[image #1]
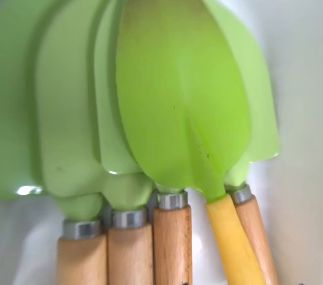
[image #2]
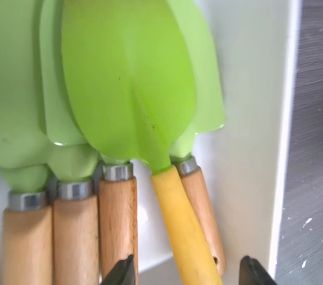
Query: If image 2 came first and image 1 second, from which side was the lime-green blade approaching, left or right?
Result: left
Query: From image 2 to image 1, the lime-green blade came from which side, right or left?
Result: left
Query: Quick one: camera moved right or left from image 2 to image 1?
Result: left
